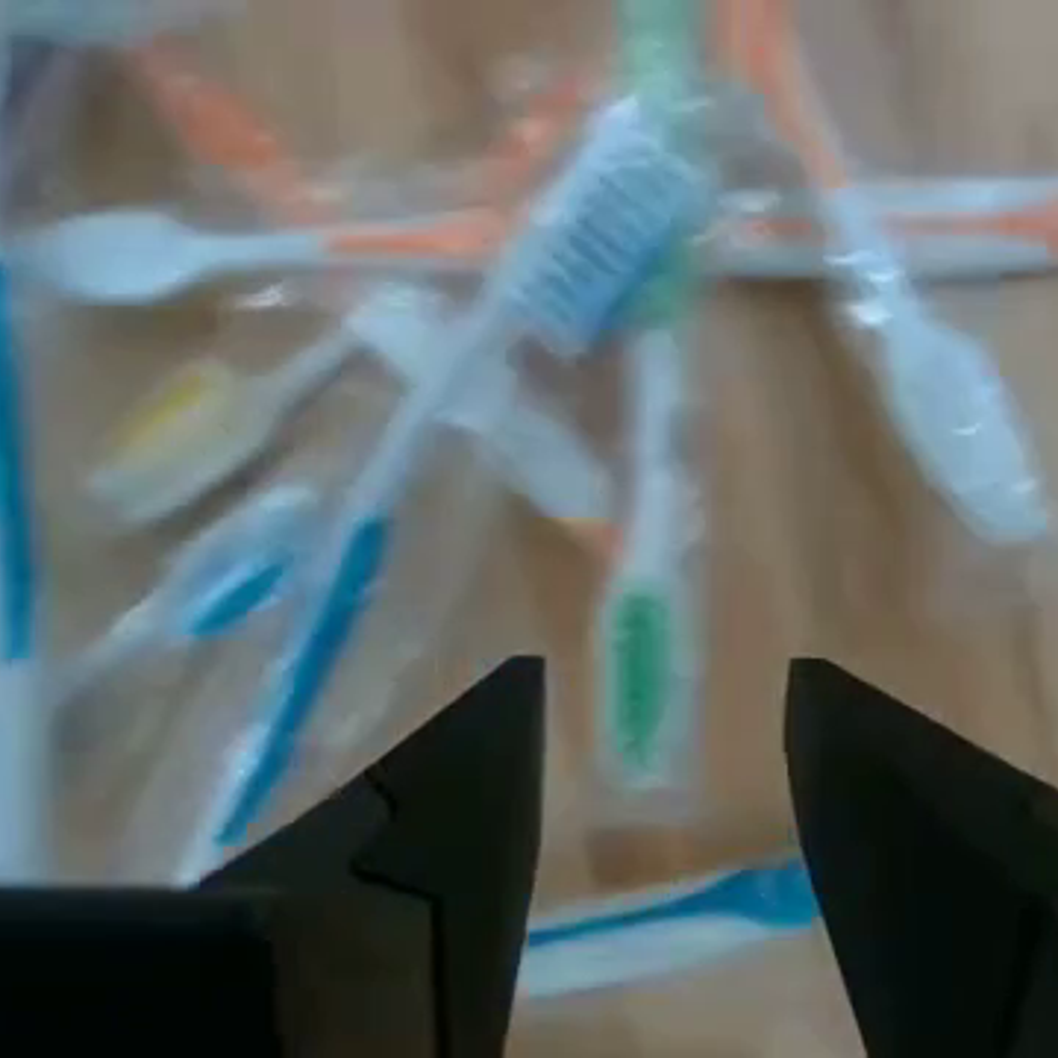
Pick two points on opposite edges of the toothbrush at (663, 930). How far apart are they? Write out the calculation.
Real size ~ 1.2 cm
Edge pixels: (655, 891), (673, 971)
Apparent size = sqrt((673 - 655)**2 + (971 - 891)**2) = 82 px
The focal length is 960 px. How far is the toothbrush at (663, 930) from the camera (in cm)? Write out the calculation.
Distance from the camera = focal length * real size / apparent size = 960 * 1.2 / 82 = 14.0 cm
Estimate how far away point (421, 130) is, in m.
0.16
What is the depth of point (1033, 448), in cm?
15.0
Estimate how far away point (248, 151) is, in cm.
15.3
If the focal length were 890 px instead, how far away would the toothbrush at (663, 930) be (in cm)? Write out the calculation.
Distance from the camera = focal length * real size / apparent size = 890 * 1.2 / 82 = 13.0 cm
